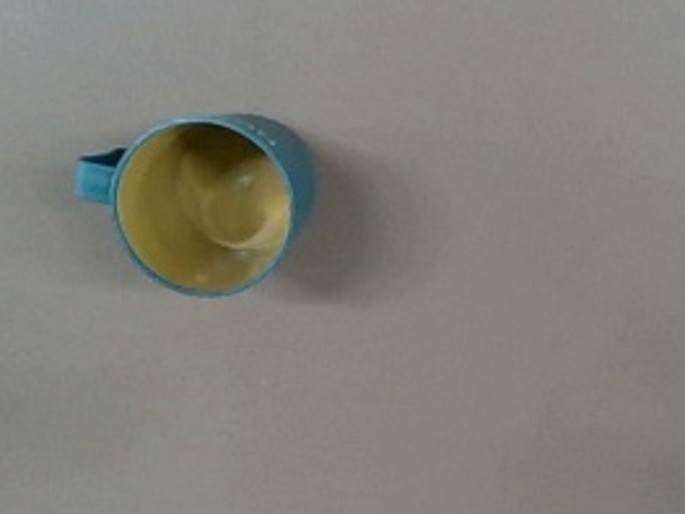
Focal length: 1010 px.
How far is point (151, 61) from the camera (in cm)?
53.3
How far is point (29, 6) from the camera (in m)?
0.530
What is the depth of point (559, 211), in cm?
54.0
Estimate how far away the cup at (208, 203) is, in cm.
50.7
